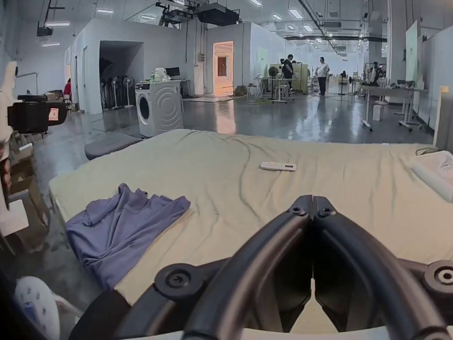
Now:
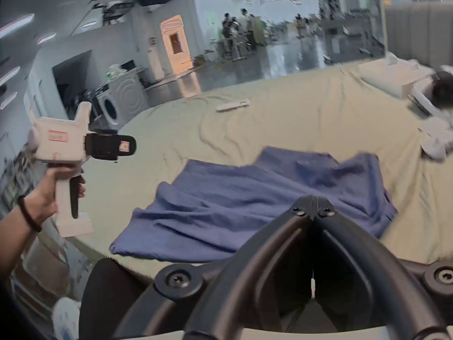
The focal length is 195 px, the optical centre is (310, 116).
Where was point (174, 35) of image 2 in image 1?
[223, 58]
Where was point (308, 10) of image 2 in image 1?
[352, 68]
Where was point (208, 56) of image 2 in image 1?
[250, 90]
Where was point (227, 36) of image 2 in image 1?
[272, 75]
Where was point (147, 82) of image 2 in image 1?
[185, 94]
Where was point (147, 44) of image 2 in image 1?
[195, 58]
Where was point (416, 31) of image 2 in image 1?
out of view
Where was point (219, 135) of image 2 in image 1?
[261, 200]
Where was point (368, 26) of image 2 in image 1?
[410, 98]
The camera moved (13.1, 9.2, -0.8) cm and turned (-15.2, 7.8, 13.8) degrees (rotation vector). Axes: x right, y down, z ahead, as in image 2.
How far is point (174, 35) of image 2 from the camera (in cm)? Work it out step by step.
Same point in image 1: (223, 58)
Lens distortion: too large to triangulate
Estimated depth ≈ 586.3 cm
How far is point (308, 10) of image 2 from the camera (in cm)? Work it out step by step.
Same point in image 1: (352, 68)
Lens distortion: too large to triangulate
Estimated depth ≈ 626.9 cm
